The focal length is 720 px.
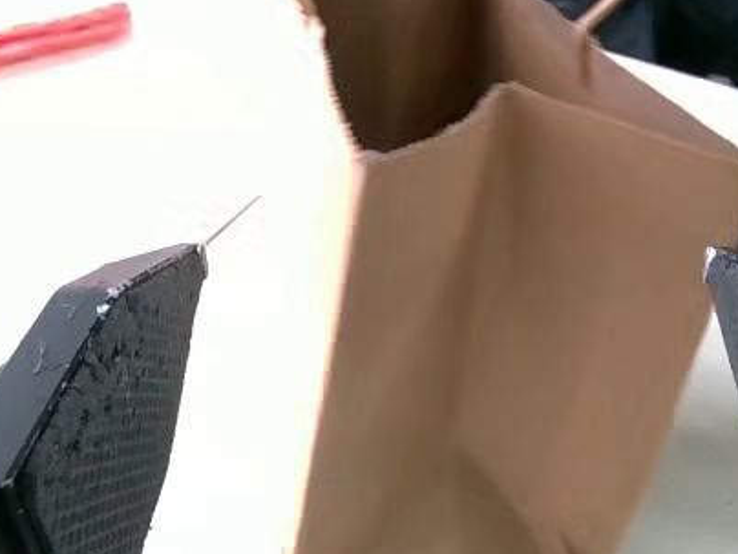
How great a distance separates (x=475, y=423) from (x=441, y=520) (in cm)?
3.3

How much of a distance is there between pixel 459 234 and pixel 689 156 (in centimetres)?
4.8

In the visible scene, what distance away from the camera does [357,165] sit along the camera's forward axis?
12.1 centimetres

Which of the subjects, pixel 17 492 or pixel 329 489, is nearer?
pixel 17 492

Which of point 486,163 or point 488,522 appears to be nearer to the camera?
point 486,163

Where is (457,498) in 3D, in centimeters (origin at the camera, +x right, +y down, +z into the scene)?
(2.5, 6.2, 20.5)

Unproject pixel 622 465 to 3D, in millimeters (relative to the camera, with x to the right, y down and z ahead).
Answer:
(66, 49, 189)

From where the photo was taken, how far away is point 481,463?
0.201 meters

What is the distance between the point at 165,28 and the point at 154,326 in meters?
0.503

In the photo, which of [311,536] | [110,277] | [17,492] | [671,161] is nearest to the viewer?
[17,492]

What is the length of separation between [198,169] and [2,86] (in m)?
0.148

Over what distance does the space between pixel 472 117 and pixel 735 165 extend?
0.054 m

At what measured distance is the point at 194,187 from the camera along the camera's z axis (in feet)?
1.228

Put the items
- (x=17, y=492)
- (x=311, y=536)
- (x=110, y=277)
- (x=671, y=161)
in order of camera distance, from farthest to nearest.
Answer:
1. (x=311, y=536)
2. (x=671, y=161)
3. (x=110, y=277)
4. (x=17, y=492)

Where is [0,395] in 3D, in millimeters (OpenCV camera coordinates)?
(-33, 11, 65)

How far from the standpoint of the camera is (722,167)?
14.0 centimetres

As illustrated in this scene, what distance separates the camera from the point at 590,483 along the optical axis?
7.68 inches

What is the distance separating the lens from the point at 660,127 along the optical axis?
156 millimetres

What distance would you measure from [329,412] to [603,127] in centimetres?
8.2

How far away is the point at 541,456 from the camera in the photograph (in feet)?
0.640

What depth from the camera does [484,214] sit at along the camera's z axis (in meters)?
0.153

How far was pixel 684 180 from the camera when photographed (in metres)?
0.143
